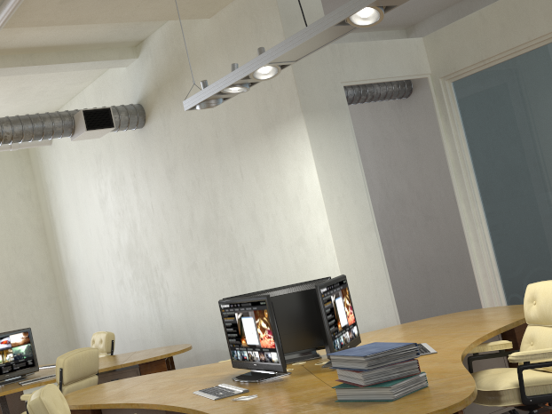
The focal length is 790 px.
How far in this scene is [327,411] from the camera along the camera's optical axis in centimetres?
393

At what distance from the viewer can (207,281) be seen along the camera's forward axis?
930cm

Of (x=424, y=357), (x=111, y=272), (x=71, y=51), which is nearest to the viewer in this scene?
(x=424, y=357)

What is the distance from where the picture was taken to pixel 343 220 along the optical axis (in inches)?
303

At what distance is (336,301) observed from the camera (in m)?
5.51

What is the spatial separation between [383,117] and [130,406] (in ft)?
29.1

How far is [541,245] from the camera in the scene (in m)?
8.18

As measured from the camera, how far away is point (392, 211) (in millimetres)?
13426

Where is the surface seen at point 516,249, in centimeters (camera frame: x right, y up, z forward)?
(227, -42, 838)

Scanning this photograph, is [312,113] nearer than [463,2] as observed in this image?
Yes

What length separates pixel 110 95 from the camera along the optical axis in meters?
10.5

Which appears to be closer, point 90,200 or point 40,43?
point 40,43

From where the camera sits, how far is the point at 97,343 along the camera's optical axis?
9986mm

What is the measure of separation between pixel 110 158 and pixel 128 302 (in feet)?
6.73

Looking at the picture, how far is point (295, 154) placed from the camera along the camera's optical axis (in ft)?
25.6

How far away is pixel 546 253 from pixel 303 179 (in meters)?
2.37

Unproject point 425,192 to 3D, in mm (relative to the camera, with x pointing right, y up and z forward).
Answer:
(2203, 213, 12873)

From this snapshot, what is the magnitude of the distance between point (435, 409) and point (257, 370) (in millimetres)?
2083

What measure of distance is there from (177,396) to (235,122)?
3894mm

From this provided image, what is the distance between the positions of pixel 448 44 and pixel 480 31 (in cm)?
38

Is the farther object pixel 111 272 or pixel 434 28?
pixel 434 28

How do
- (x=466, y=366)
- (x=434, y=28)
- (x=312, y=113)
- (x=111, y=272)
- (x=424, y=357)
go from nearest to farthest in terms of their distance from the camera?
(x=424, y=357)
(x=466, y=366)
(x=312, y=113)
(x=111, y=272)
(x=434, y=28)

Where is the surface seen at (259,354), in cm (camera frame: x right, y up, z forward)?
(-11, -99, 537)
